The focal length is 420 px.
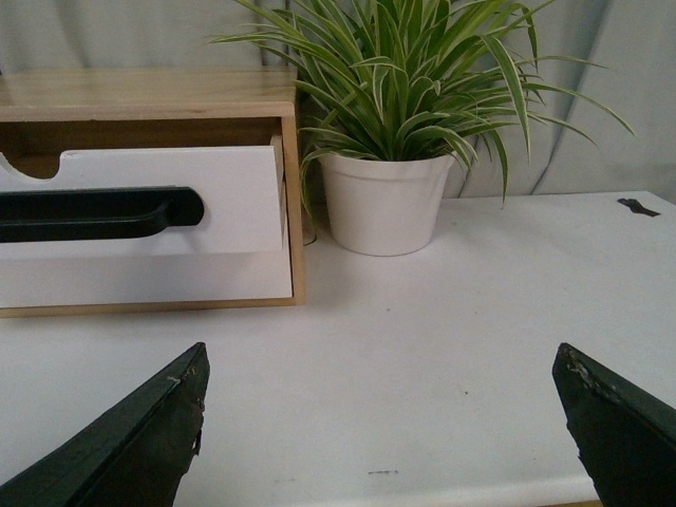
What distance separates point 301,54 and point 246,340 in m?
0.32

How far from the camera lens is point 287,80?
1.444 ft

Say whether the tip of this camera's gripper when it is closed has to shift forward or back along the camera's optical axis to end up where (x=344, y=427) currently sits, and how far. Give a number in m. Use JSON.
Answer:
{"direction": "forward", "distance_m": 0.222}

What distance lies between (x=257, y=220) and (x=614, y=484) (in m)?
0.26

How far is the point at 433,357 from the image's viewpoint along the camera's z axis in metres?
0.39

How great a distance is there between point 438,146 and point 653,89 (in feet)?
1.29

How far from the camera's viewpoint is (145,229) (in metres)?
0.27

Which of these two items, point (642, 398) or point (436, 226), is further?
point (436, 226)

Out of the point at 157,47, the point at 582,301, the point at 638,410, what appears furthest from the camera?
the point at 157,47

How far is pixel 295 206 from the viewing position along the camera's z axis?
39.0 centimetres

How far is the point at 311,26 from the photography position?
1.582 ft

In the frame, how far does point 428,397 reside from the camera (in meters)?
0.35

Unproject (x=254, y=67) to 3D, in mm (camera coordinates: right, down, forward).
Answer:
(-110, -250, 545)

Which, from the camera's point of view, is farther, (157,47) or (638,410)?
(157,47)

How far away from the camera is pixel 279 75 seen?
47.8cm

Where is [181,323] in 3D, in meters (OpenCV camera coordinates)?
(-0.161, 0.067, 0.431)

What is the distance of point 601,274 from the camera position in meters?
0.51

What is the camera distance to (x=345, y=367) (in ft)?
1.24

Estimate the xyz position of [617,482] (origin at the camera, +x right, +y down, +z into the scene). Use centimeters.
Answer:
(5.4, 4.3, 8.0)

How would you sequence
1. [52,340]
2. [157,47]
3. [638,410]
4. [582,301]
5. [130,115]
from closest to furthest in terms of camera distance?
[638,410] → [130,115] → [52,340] → [582,301] → [157,47]

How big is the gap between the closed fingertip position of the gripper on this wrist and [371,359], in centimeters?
29.5

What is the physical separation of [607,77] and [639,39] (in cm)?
5.5

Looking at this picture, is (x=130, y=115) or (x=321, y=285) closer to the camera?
(x=130, y=115)

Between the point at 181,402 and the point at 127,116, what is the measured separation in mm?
321

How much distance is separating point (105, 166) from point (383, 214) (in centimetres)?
30.8

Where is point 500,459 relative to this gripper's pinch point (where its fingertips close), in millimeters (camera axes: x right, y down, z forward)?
(107, 120, 196)

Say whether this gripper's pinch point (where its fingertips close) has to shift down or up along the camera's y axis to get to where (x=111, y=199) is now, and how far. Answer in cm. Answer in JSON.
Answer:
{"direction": "up", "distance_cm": 6.3}
